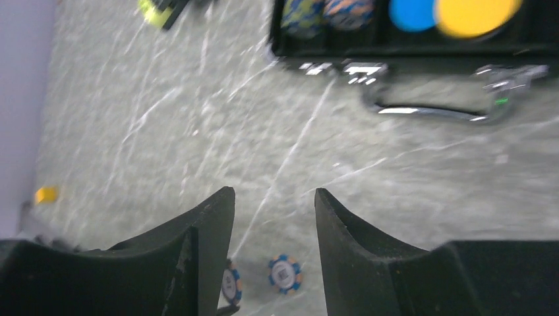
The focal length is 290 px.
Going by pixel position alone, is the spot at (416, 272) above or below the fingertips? below
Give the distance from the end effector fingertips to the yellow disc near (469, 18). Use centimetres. 19.3 cm
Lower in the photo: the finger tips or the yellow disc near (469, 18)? the finger tips
